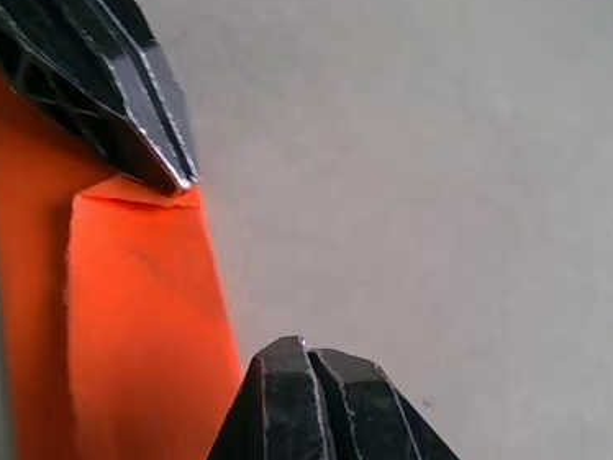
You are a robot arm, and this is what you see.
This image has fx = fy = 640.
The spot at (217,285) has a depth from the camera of 0.133 meters.
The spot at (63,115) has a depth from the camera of 0.142 meters.
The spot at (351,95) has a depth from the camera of 0.183 meters.
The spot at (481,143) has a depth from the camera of 0.184 meters.
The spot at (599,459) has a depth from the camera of 0.134 meters.
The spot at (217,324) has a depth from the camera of 0.127 meters.
